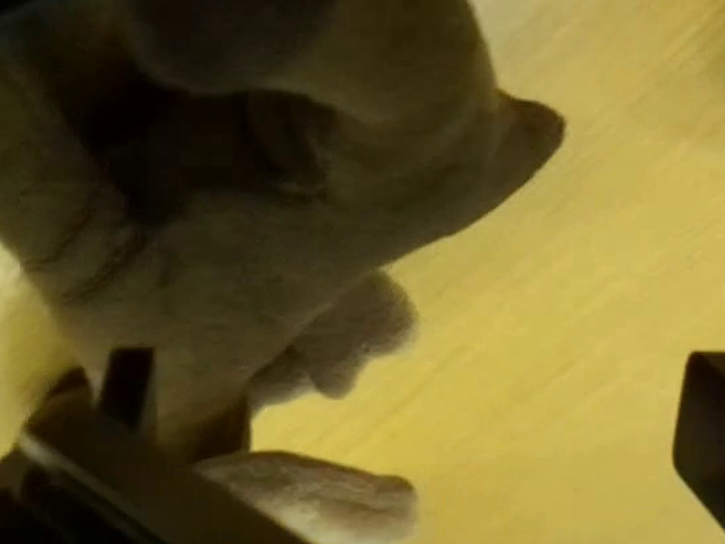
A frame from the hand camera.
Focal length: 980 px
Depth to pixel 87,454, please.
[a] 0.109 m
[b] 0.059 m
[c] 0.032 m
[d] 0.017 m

a

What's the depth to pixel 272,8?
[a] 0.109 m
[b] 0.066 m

a

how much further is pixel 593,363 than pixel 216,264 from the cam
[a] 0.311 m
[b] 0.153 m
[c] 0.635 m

b

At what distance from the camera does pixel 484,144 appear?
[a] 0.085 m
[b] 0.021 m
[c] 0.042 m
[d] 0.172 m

d

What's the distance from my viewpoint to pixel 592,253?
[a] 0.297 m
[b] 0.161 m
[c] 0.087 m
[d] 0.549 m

a

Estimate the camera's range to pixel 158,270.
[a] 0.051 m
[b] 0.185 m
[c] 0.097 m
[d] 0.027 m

b

